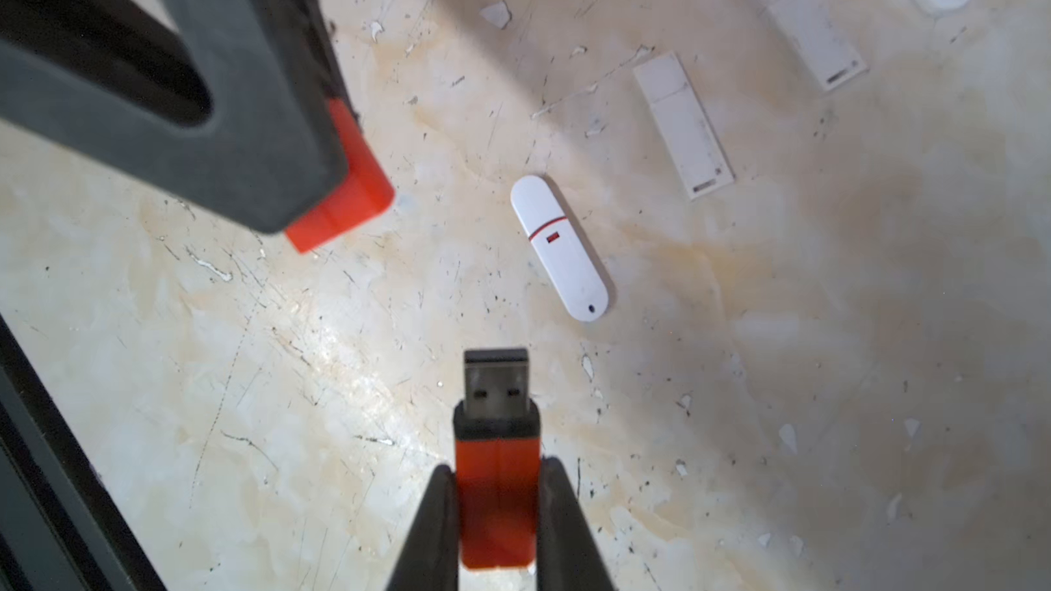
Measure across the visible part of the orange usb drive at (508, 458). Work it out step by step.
Actual size ≈ 1.6 cm
Edges: (455, 460), (539, 457)
Size in the image = √((539 - 455)² + (460 - 457)²) = 84 px
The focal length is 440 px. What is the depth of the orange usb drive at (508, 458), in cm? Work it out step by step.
Distance = focal length × actual size / size in the image = 440 × 1.6 / 84 = 8.4 cm
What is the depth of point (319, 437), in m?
0.185
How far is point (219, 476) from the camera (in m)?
0.188
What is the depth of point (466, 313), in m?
0.184
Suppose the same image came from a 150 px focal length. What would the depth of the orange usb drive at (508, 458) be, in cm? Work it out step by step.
Distance = focal length × actual size / size in the image = 150 × 1.6 / 84 = 2.9 cm
